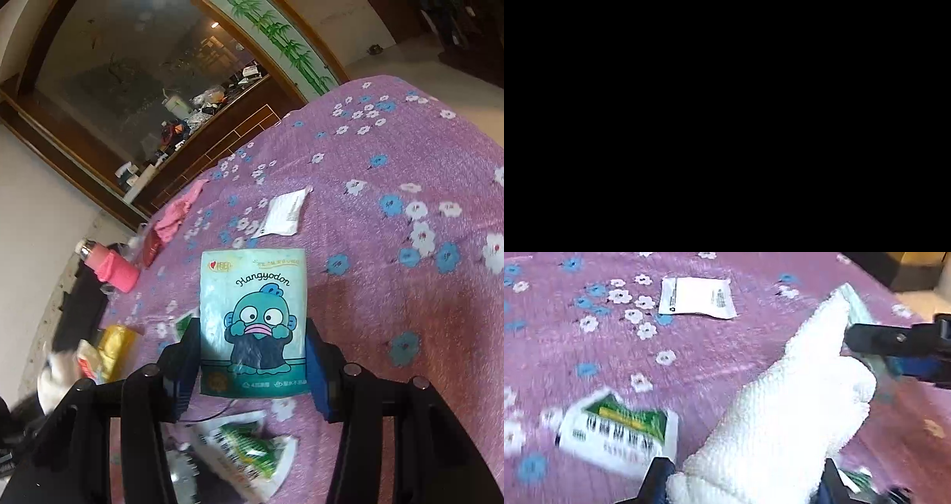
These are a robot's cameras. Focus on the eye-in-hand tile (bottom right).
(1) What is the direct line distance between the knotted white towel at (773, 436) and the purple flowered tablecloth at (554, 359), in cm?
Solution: 26.8 cm or so.
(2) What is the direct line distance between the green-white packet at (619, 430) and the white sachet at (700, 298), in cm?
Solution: 19.3 cm or so.
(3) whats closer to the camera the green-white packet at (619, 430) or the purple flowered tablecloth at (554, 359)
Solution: It looks like the green-white packet is nearer.
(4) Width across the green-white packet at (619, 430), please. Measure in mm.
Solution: I'd say 47 mm.
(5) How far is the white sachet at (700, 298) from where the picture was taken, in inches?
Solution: It's roughly 16.0 in from the lens.
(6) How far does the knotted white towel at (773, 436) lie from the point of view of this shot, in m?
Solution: Somewhere near 0.103 m.
